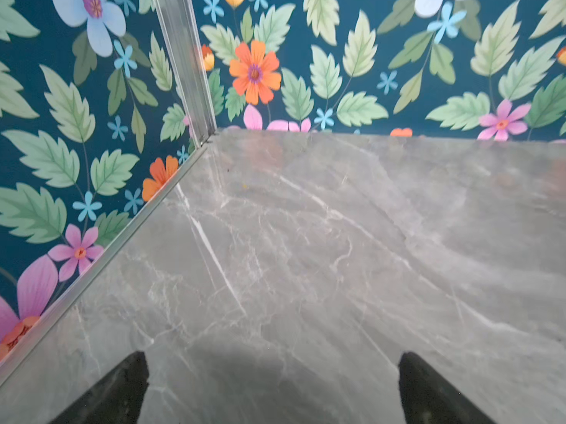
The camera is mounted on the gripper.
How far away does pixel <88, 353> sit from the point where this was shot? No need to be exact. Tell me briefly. It's roughly 177 millimetres from the lens.
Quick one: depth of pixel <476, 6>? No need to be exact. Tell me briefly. Somewhere near 326 millimetres.
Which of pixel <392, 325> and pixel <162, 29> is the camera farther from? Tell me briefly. Pixel <162, 29> is the more distant one.
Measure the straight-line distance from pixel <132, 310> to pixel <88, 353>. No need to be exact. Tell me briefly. approx 37 millimetres
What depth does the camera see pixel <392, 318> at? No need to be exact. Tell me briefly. About 185 millimetres.
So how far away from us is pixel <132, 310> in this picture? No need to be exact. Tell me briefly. It's roughly 200 millimetres from the lens.
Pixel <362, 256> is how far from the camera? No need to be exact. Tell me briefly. About 228 millimetres.
